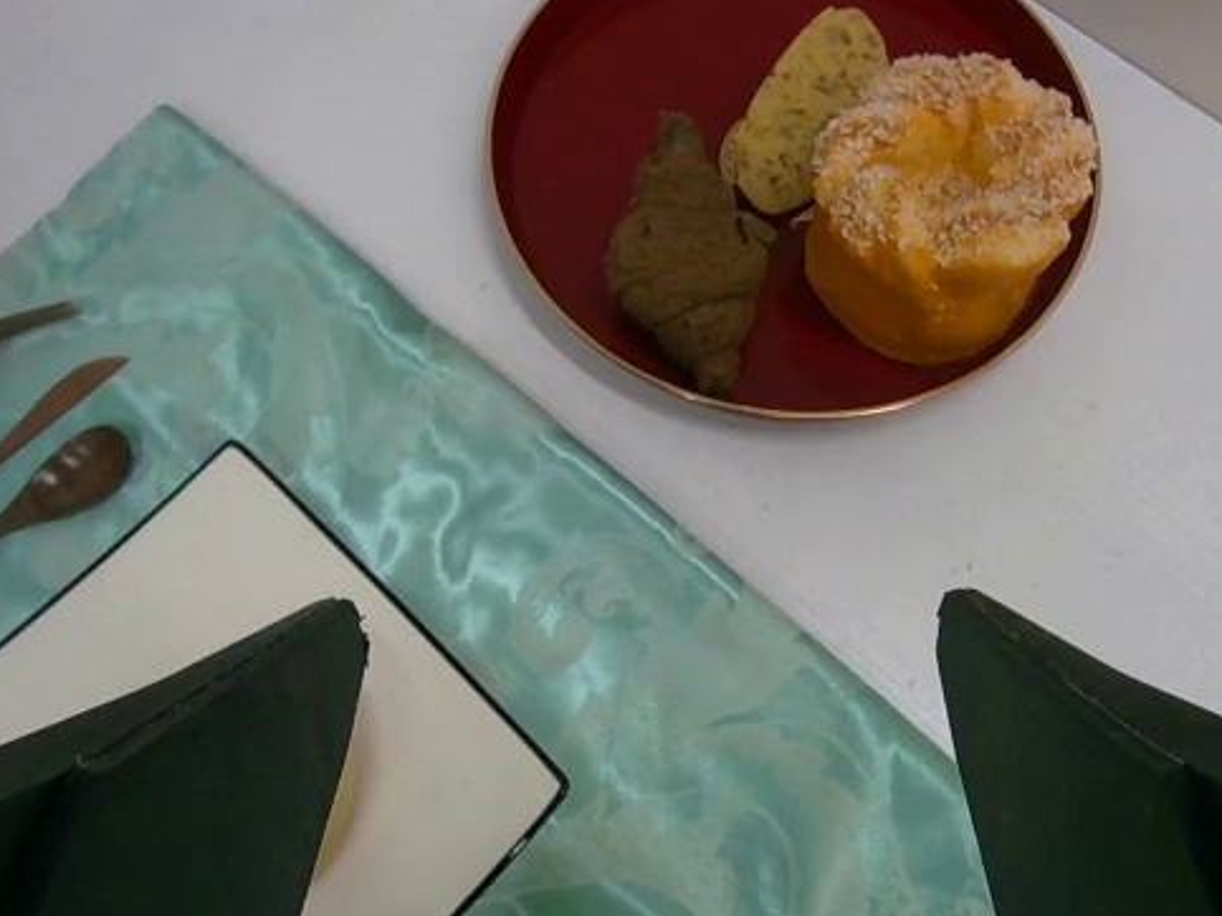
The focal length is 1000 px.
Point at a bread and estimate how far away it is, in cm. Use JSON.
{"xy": [957, 175], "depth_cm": 44.2}
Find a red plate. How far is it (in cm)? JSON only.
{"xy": [681, 13], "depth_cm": 53.8}
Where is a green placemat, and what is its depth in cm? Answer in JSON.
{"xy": [755, 879], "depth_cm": 39.7}
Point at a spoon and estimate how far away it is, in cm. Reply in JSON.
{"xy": [89, 466], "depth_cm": 43.5}
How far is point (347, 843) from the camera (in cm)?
39.0
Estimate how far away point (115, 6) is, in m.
0.532
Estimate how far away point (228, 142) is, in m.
0.507
